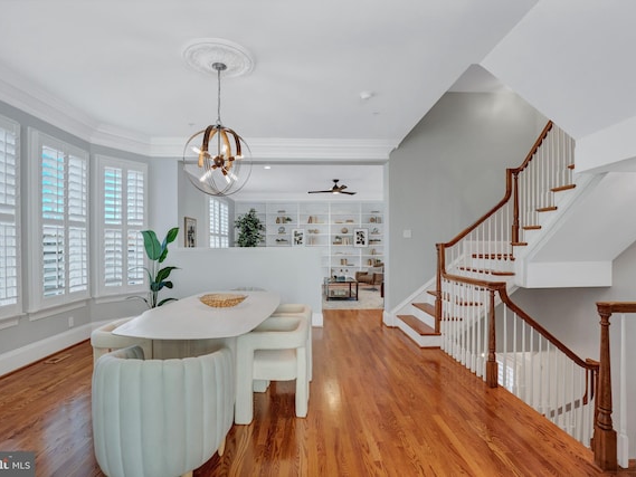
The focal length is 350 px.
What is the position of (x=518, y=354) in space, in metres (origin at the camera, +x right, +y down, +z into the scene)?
(2.88, 1.67, 5.05)

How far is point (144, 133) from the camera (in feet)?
15.8

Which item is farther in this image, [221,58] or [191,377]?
[221,58]

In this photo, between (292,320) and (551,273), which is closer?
(292,320)

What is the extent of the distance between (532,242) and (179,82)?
405 cm

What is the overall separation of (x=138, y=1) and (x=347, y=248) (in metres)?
9.12

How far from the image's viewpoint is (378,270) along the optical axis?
378 inches

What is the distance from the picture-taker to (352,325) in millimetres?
5297

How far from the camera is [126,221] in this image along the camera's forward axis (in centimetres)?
478

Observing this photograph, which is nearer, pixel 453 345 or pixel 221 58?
pixel 221 58

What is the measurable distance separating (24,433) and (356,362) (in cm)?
267

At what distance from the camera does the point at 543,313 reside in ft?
16.5

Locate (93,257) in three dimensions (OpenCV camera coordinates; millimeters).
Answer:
(-2886, 244, 4461)

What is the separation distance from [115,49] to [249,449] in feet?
10.1

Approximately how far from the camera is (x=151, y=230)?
4.72m

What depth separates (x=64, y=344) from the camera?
3976 mm

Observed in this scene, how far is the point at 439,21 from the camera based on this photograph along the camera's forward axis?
241cm

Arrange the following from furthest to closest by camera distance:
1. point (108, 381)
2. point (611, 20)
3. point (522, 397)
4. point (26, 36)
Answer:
1. point (522, 397)
2. point (26, 36)
3. point (611, 20)
4. point (108, 381)

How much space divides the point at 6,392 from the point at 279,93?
11.7 feet

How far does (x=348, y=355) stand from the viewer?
383 cm

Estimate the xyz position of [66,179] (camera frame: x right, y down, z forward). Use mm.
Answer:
(-2896, -682, 3996)

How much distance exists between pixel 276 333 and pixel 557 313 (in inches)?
178

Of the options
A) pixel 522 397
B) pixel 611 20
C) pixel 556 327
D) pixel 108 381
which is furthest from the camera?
pixel 556 327
